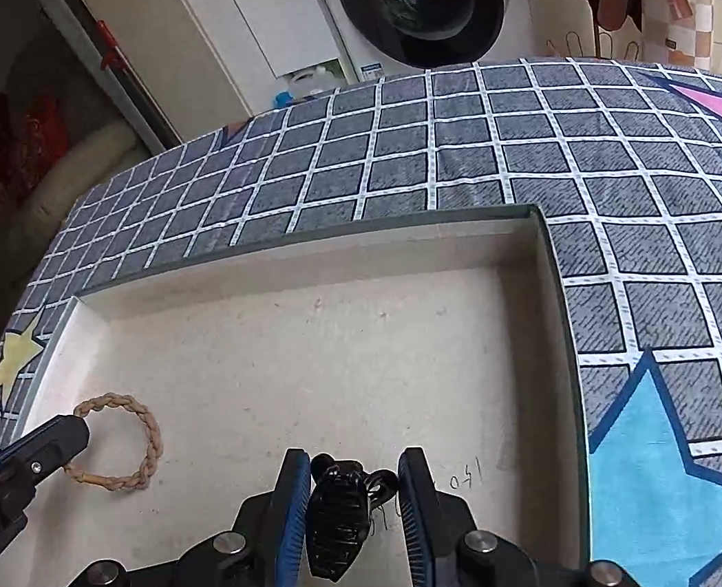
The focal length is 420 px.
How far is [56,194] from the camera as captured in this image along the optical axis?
0.890m

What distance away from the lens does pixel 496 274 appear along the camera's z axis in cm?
18.2

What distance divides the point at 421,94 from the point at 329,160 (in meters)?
0.102

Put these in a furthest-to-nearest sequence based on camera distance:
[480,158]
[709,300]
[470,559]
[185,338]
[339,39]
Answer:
[339,39], [480,158], [185,338], [709,300], [470,559]

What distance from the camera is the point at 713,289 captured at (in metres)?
0.145

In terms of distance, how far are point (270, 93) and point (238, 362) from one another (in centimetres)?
129.4

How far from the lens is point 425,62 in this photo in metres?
1.120

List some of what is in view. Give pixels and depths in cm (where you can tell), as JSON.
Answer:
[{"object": "bracelet", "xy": [142, 437]}, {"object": "grey checked cloth", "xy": [672, 271], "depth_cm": 15.7}, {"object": "tray", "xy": [536, 248]}]

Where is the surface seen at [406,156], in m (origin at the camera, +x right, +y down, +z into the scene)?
(0.030, -0.091, 0.268)

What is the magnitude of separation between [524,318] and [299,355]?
0.326 feet

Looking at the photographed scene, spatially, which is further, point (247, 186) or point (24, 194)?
point (24, 194)

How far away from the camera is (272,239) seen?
0.669ft

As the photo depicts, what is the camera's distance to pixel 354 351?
180 millimetres

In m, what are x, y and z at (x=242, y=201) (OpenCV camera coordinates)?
(-0.086, -0.069, 0.298)

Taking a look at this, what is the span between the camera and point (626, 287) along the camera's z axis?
0.160 metres

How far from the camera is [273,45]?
1.223m

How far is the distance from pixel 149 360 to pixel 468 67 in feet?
1.107

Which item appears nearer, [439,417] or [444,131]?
[439,417]
